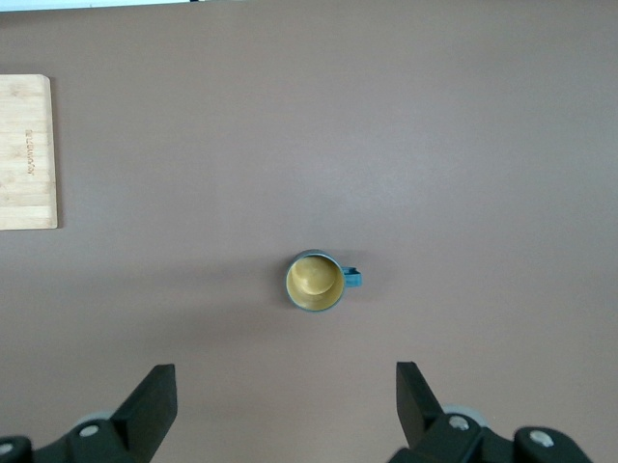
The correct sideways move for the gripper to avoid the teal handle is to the left.
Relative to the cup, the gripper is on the left.
